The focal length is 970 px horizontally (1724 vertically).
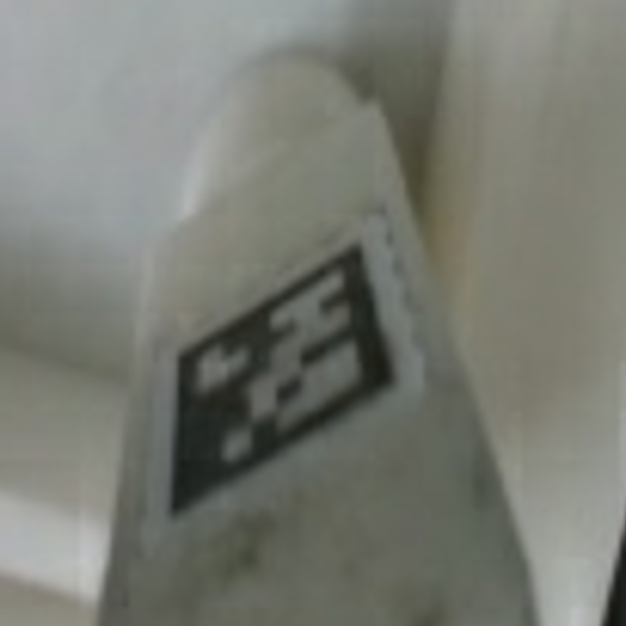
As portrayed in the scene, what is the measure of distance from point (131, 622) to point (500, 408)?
68mm

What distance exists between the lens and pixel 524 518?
13.3 centimetres

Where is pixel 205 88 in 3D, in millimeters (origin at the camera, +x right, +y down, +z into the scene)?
(-16, -19, 144)

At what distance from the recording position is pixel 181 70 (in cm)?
14.3

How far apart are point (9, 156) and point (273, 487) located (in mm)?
82

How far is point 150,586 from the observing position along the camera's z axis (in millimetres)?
75

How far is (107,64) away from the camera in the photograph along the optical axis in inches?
5.58

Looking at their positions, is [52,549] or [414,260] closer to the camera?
[414,260]

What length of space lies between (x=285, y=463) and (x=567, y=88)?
0.06 meters

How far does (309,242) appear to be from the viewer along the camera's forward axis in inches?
4.10

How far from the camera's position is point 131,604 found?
7.4 cm

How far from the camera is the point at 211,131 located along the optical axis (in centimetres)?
14.0

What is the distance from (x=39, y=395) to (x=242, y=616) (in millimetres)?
84

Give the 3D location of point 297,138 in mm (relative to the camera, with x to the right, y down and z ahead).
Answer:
(-2, -13, 130)

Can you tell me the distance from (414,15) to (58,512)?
0.07 meters

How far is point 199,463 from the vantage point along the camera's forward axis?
0.08 meters

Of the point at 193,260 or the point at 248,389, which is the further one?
the point at 193,260

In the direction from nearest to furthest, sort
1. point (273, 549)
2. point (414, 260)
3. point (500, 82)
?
point (273, 549)
point (414, 260)
point (500, 82)

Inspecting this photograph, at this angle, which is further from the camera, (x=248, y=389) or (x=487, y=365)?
(x=487, y=365)

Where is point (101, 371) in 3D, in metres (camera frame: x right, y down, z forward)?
(-0.033, 0.005, 0.151)

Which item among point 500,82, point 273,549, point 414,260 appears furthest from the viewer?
point 500,82

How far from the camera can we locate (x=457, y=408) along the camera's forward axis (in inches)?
2.97
